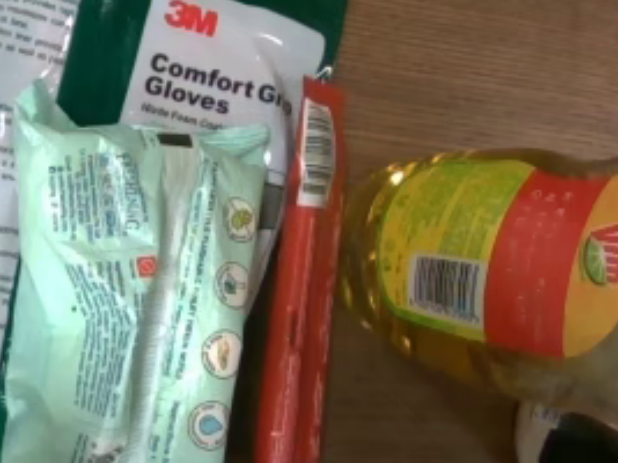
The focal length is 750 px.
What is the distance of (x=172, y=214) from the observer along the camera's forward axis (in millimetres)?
198

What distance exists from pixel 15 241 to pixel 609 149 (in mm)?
224

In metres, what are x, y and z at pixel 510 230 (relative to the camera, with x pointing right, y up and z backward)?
(0.047, 0.001, -0.196)

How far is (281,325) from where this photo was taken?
0.23 m

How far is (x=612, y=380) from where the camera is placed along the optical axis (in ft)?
0.59

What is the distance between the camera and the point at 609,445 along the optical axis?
9.2 cm

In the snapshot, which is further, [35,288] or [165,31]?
[165,31]

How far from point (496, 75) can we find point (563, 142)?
0.04m

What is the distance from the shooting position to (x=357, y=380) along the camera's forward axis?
0.27 metres

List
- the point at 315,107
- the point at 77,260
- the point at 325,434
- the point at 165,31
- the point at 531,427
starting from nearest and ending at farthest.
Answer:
1. the point at 77,260
2. the point at 165,31
3. the point at 315,107
4. the point at 325,434
5. the point at 531,427

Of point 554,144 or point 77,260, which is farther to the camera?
point 554,144

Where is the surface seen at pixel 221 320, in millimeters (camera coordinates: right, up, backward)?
(-24, -24, -204)

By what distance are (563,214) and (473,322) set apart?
0.04 meters

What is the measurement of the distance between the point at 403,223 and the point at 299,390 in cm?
6.1

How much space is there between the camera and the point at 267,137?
8.95 inches

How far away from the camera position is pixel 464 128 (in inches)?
11.12

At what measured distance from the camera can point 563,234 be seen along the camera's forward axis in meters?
0.18

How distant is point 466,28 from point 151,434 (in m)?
0.18

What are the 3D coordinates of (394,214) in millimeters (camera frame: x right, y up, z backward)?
(24, 5, -236)

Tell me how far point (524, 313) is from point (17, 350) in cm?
13.1

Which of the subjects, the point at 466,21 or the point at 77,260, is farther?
the point at 466,21

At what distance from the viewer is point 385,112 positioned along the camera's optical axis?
26.9cm

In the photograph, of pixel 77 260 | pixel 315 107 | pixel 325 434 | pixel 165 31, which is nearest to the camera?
pixel 77 260
